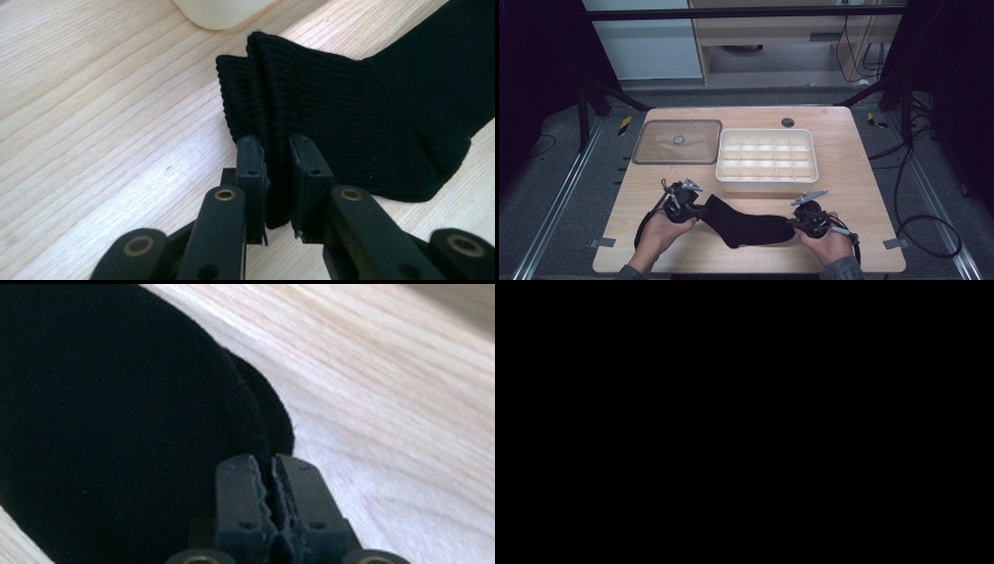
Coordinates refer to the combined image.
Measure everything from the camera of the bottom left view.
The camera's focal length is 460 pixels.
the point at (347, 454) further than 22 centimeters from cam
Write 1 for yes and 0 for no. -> 0
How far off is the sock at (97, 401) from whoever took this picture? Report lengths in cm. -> About 13.8 centimeters.
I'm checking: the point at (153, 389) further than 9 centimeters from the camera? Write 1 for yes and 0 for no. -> 1
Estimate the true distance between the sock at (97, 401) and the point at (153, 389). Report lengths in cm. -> About 1.8 centimeters.
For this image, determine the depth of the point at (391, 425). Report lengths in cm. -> About 14.1 centimeters.
